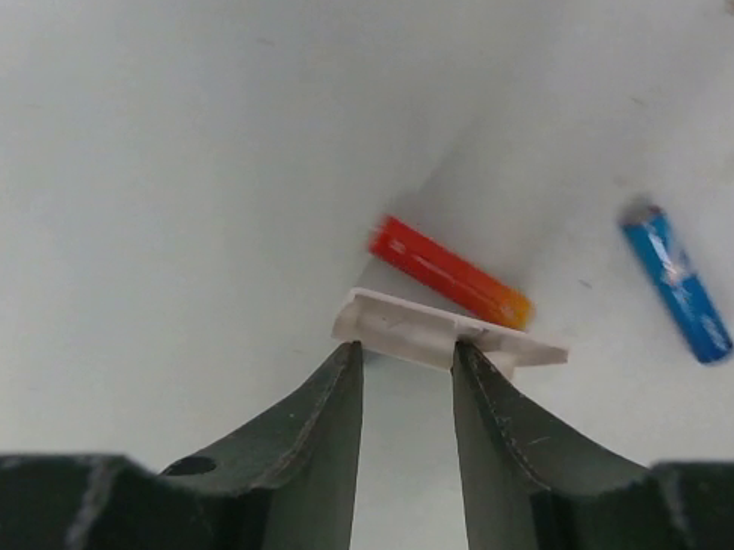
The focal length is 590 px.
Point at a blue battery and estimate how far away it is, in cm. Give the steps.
Pixel: (648, 231)
Edge pixels: (634, 205), (718, 360)
Size in pixels = √((718 - 634)² + (360 - 205)²) = 176 px
Actual size ≈ 4.5 cm
Depth = focal length · actual size / size in pixels = 590 · 4.5 / 176 = 15.1 cm
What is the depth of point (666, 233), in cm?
14.1
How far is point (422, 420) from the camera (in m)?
0.159
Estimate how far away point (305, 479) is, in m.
0.072
